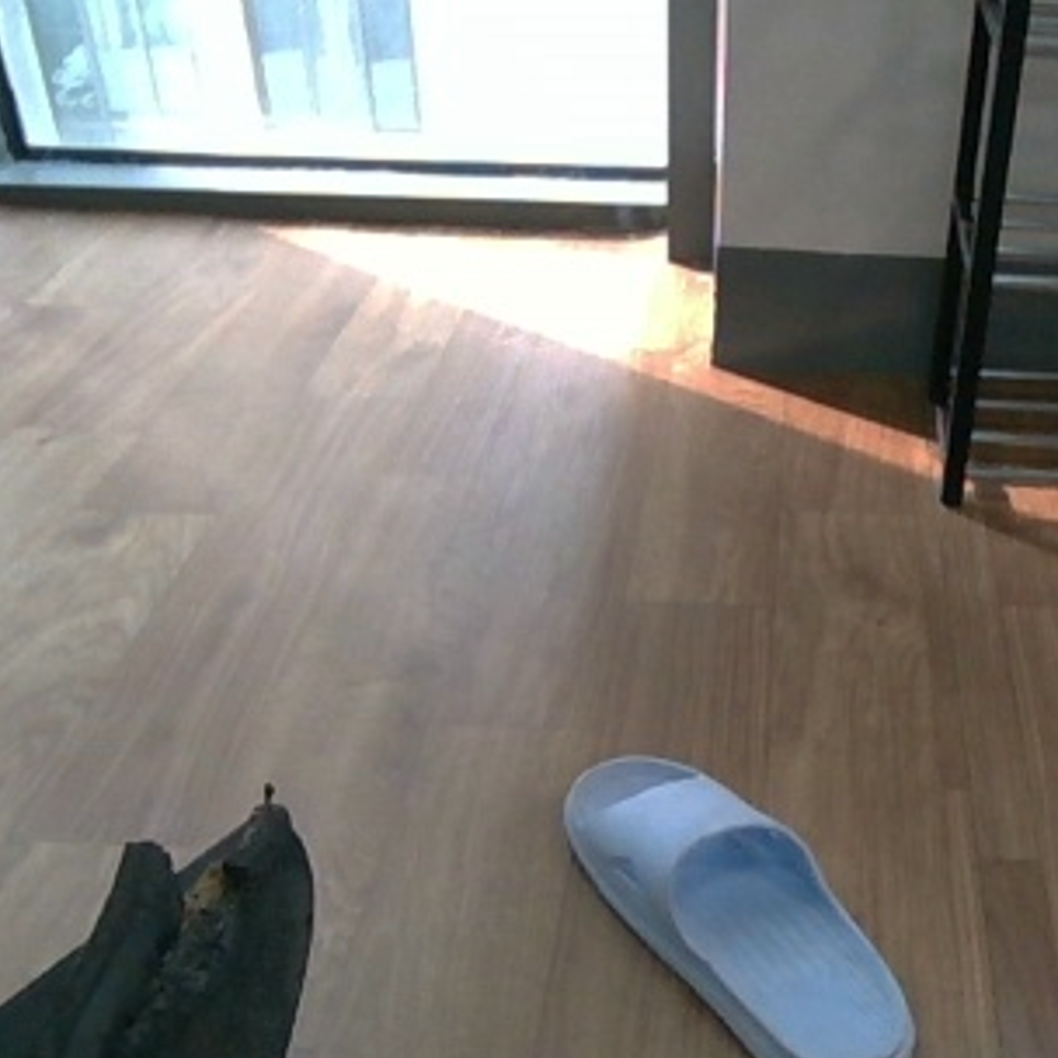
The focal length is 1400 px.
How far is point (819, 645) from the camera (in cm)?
94.2
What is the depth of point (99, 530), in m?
1.05
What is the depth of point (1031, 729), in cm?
87.0
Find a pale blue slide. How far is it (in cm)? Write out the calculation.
Pixel: (704, 875)
Edges: (683, 977), (809, 857)
Size in the image = √((809 − 683)² + (977 − 857)²) = 174 px
Real size ≈ 9.2 cm
Distance from the camera = focal length × real size / size in the image = 1400 × 9.2 / 174 = 74.0 cm
